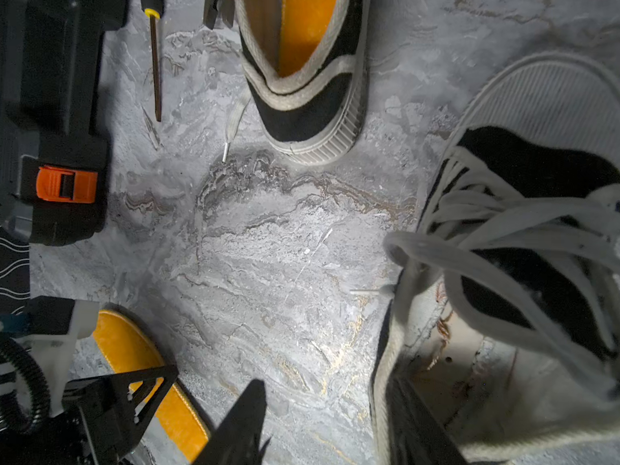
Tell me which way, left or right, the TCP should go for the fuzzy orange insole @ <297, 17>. left
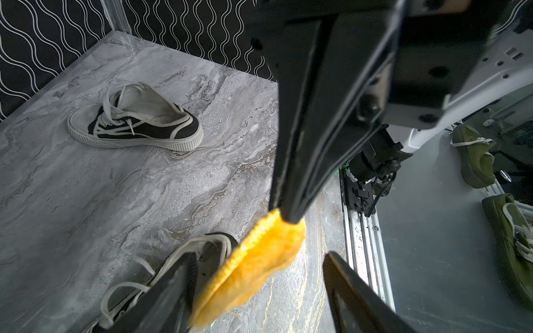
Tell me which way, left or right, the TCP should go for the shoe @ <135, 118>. left
